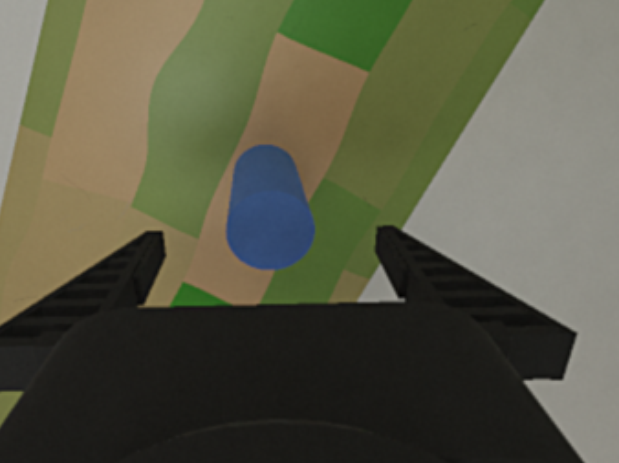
Prompt: gripper-frame offset to the cylinder?
Response: 0.001 m left; 0.011 m up; 0.005 m forward

Prompt: If I'm the end effector, what's the offset to the surface at 154,48 from my fingertips?
Response: 0.057 m left; 0.071 m up; 0.073 m forward

Prompt: Forward gap along the gripper's axis between gripper tips and the surface at 416,187?
Response: 0.079 m

Prompt: Is the gripper more to the left than the surface at 416,187 is?
Response: yes

